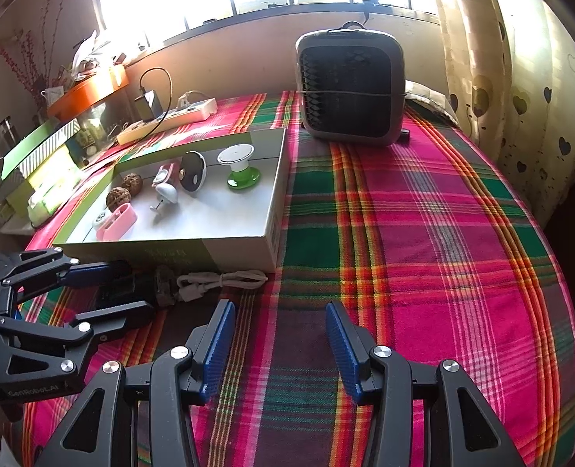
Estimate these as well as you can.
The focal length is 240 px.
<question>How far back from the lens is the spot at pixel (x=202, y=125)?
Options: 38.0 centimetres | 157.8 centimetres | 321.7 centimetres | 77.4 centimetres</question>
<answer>38.0 centimetres</answer>
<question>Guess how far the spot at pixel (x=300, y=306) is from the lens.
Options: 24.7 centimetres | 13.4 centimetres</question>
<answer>13.4 centimetres</answer>
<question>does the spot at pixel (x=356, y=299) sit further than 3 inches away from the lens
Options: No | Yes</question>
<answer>Yes</answer>
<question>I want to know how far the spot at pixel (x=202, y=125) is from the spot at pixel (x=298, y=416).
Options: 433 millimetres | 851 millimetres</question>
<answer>433 millimetres</answer>
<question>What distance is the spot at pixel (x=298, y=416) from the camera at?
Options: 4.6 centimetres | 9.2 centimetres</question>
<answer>9.2 centimetres</answer>
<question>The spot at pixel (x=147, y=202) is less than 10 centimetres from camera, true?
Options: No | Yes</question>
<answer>No</answer>
